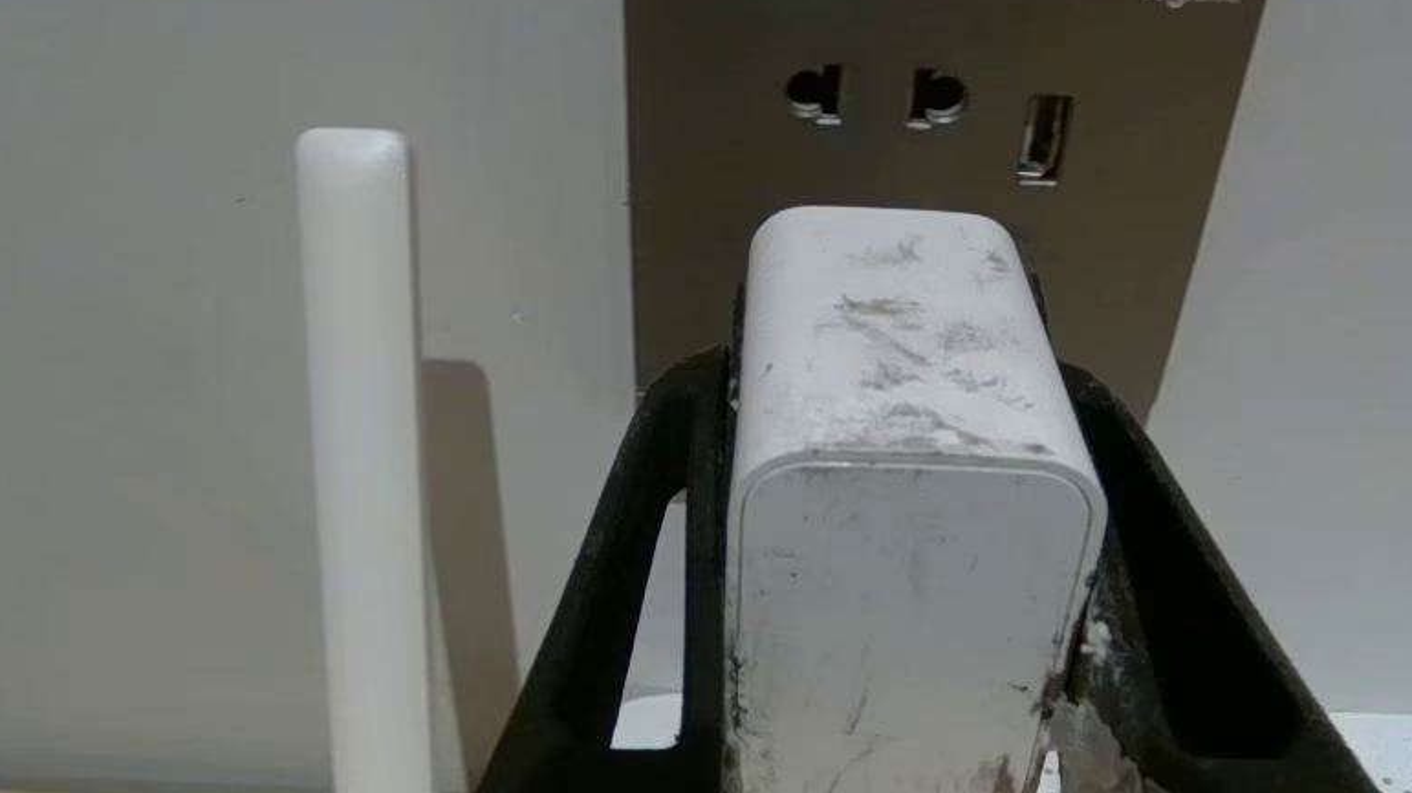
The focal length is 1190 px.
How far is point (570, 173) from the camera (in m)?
0.179
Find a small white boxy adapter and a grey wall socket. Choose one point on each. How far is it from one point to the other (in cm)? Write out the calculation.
Small white boxy adapter: pixel (914, 522), depth ≈ 9.6 cm
Grey wall socket: pixel (883, 59), depth ≈ 16.0 cm
Difference across the image ≈ 5.8 cm
Depth difference = 16.0 - 9.6 = 6.4 cm
Distance = √(difference across the image² + depth difference²) = √(5.8² + 6.4²) = 8.6 cm
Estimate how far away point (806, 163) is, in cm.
16.8
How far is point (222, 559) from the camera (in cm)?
22.5
